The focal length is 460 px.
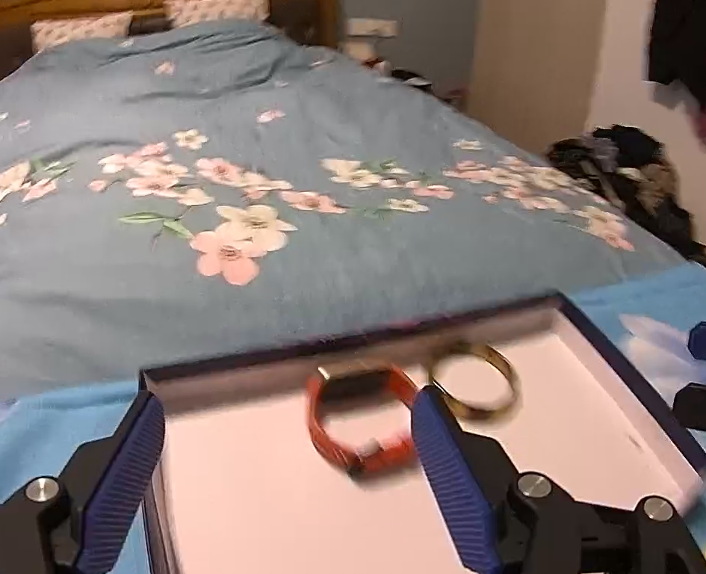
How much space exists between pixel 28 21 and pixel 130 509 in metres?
2.207

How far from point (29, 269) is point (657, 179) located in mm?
1757

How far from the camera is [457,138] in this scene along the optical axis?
1006mm

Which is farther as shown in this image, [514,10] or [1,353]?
[514,10]

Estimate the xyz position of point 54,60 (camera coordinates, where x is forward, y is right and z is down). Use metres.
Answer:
(1.318, -1.104, -0.869)

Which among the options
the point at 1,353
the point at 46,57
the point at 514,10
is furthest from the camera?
the point at 514,10

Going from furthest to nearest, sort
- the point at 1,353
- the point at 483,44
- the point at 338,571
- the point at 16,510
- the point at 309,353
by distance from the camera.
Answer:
the point at 483,44
the point at 1,353
the point at 309,353
the point at 338,571
the point at 16,510

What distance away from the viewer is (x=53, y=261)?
0.397 metres

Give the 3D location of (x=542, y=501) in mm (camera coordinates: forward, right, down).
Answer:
(72, 36, 39)

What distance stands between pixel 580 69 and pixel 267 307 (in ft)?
6.378

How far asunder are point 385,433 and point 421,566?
79 millimetres

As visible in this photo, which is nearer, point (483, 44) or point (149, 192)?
point (149, 192)

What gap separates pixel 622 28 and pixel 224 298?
1908mm

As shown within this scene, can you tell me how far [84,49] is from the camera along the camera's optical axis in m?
1.367

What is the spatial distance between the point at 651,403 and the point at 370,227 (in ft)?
1.315

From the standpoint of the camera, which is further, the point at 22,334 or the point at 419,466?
the point at 22,334

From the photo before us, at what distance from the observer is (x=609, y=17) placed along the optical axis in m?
1.453

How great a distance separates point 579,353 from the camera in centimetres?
30.4

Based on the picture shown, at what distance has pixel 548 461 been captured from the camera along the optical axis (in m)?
0.233

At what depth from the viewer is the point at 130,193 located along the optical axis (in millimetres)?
503

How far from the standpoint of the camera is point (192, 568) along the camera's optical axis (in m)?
0.165

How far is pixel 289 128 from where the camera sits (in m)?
0.956

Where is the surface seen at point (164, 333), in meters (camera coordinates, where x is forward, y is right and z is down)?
(0.374, -0.162, 0.041)
